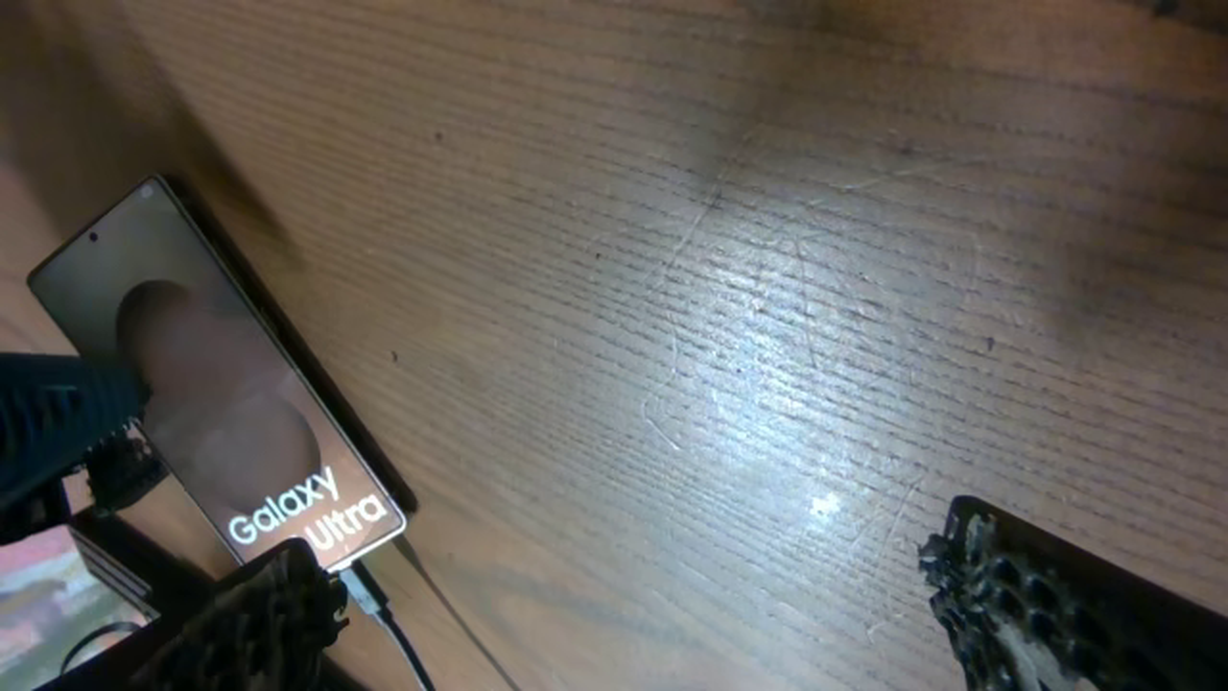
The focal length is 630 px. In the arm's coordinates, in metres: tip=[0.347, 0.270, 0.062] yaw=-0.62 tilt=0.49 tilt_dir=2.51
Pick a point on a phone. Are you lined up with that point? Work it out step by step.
Phone: pixel (150, 294)
Where the gripper would land: (746, 380)
Error right in the image ≈ -0.225 m
Error up in the image ≈ -0.010 m, ignoring height (the point only appears above the landing spot because of the viewpoint)
Image right, in the arm's axes = (cos(yaw), sin(yaw)) = (cos(-0.62), sin(-0.62)) = (0.814, -0.581)
Image up, in the arm's axes = (-sin(yaw), cos(yaw)) = (0.581, 0.814)
Move = error right × image right + error up × image up = -0.225 × (0.814, -0.581) + (-0.010) × (0.581, 0.814) = (-0.189, 0.123) m
Goal = tip + move = (0.347, 0.270) + (-0.189, 0.123) = (0.158, 0.393) m
Distance to move = √((-0.189)² + 0.123²) = 0.225 m
Lined up (within 0.02 m)? 0.225 ≥ 0.02, so no
